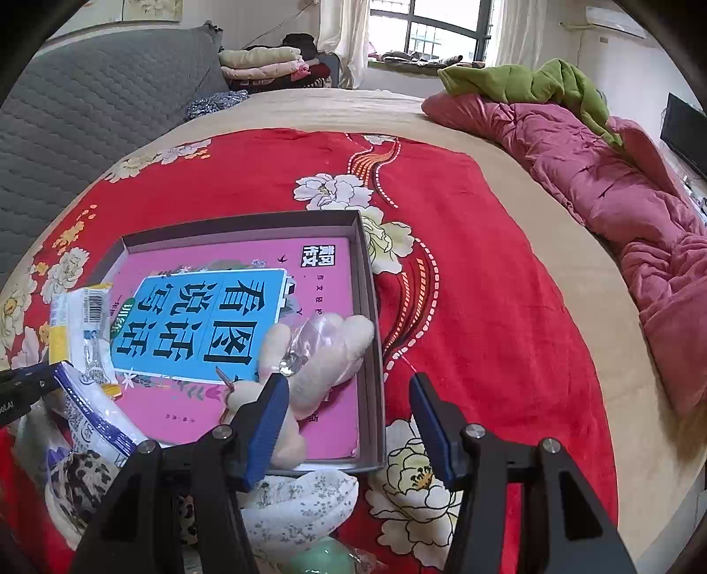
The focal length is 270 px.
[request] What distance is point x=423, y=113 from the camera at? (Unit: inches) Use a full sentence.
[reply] From where the picture was taken, point x=423, y=113 is about 32.4in away.
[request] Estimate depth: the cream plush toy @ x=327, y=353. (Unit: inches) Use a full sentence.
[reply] From the lens, the cream plush toy @ x=327, y=353 is about 5.2in away.
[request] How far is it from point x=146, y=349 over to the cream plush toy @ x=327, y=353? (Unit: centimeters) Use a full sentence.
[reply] Measured in 3D, the distance from point x=146, y=349 to the cream plush toy @ x=327, y=353 is 16.4cm.
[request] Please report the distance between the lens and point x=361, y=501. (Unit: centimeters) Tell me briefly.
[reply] Point x=361, y=501 is at a depth of 12.6cm.
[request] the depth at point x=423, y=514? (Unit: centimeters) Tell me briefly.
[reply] In this image, the depth of point x=423, y=514 is roughly 10.8cm.
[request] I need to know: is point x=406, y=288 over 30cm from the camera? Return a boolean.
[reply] False
